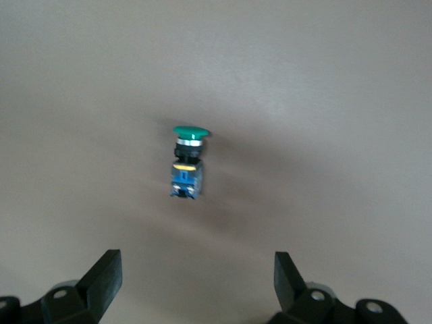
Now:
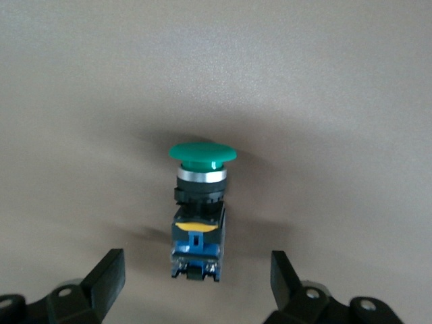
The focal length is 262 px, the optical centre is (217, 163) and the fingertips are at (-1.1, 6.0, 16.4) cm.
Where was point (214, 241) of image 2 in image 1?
[193, 176]
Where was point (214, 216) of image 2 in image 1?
[194, 164]
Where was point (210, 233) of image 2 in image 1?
[191, 172]
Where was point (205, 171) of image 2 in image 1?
[190, 139]
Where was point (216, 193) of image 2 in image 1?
[195, 152]
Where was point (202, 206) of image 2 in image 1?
[188, 158]
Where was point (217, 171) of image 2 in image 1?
[196, 140]
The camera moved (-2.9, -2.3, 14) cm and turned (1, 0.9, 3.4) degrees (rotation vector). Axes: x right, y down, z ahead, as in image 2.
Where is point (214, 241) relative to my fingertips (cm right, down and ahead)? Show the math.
In image 1: (193, 176)
Lens distortion: small
Without the rotation = (193, 176) rotated by (-1, -0.9, -3.4) degrees = (190, 182)
Disparity in y = 182 - 241 = -59 px
Pixels from centre = 182 - 163 = 19 px
Depth = (focal length * move down - pixels from centre * move ahead) / disparity = (262 * (-2.3) - 19 * 14) / (-59) = (-602.6 - 266) / (-59) = -868.6 / (-59) = 14.7 cm
Right of the camera = (x - centre x) * depth / focal length = (214 - 217) * 14.7 / 262 = -0.2 cm
Down from the camera = (y - centre y) * depth / focal length = (241 - 163) * 14.7 / 262 = 4.4 cm
From the fingertips = (right, down, depth) - fingertips = (-0.2, 4.4, 14.7) - (-1.1, 6.0, 16.4) = (0.9, -1.6, -1.7) cm
Is that point where the fingertips would close? maybe
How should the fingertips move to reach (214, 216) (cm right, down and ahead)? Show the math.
In image 1: (194, 164)
Lens distortion: small
Without the rotation = (194, 164) rotated by (-1, -0.9, -3.4) degrees = (190, 170)
Disparity in y = 170 - 216 = -46 px
Pixels from centre = 170 - 163 = 7 px
Depth = (focal length * move down - pixels from centre * move ahead) / disparity = (262 * (-2.3) - 7 * 14) / (-46) = (-602.6 - 98) / (-46) = -700.6 / (-46) = 15.2 cm
Right of the camera = (x - centre x) * depth / focal length = (214 - 217) * 15.2 / 262 = -0.2 cm
Down from the camera = (y - centre y) * depth / focal length = (216 - 163) * 15.2 / 262 = 3.1 cm
From the fingertips = (right, down, depth) - fingertips = (-0.2, 3.1, 15.2) - (-1.1, 6.0, 16.4) = (0.9, -2.9, -1.2) cm
Is that point where the fingertips would close? no
